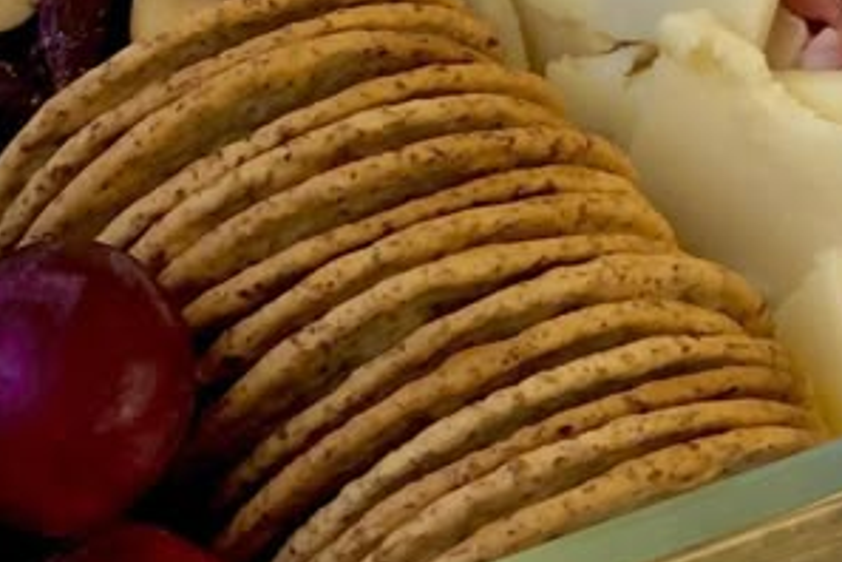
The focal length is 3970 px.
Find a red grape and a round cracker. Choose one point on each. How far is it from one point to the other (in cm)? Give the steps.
Red grape: at (60, 390), depth ≈ 33.8 cm
Round cracker: at (446, 319), depth ≈ 34.9 cm
Offset in the image plane ≈ 3.4 cm
Depth offset = 34.9 - 33.8 = 1.1 cm
Distance = √(offset in the image plane² + depth offset²) = √(3.4² + 1.1²) = 3.6 cm
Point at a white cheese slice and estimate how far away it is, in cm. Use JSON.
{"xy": [769, 168], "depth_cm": 38.0}
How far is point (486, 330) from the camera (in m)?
0.35
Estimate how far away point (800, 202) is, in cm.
37.9
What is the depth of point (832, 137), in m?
0.38
